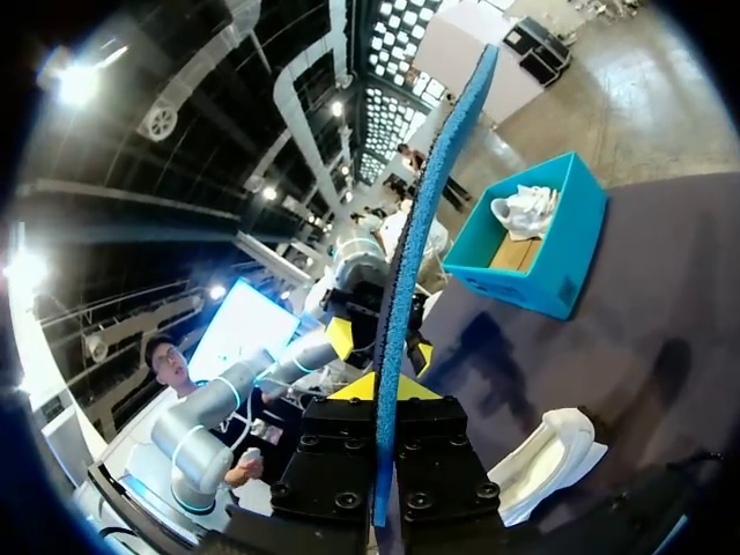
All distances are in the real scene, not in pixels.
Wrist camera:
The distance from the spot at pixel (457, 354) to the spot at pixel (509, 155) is 150.2 inches.
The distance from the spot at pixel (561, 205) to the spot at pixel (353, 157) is 309.5 inches.
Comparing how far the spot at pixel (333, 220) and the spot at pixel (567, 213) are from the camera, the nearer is the spot at pixel (567, 213).
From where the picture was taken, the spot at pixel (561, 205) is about 12.4 inches away.
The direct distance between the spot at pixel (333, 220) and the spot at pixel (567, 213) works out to 290.3 inches.
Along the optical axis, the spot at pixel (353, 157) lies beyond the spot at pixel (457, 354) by 251.4 inches.
